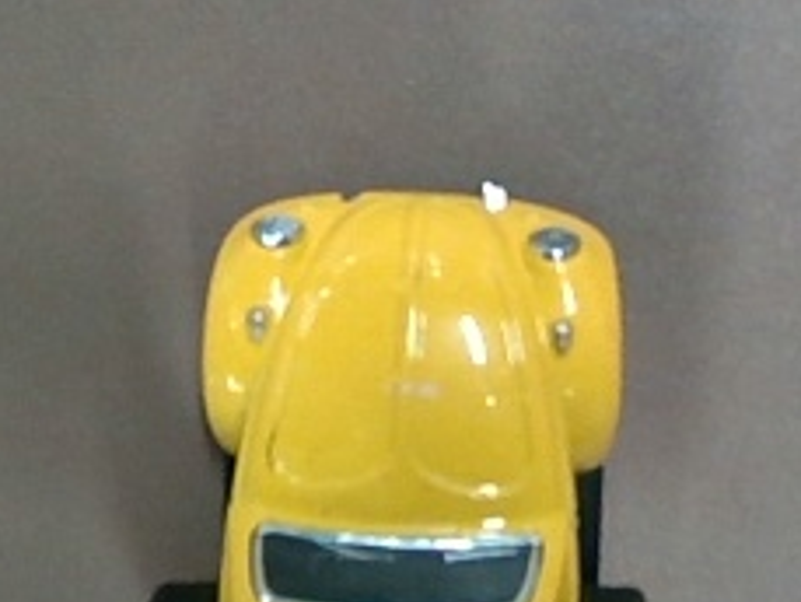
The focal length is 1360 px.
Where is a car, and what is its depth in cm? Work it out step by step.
Location: (397, 589)
Edges: (222, 593), (578, 597)
Size in the image = √((578 - 222)² + (597 - 593)²) = 356 px
True size ≈ 3.6 cm
Depth = focal length · true size / size in the image = 1360 · 3.6 / 356 = 13.8 cm
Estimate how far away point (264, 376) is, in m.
0.140
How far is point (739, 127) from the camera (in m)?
0.163
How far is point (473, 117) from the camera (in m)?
0.163
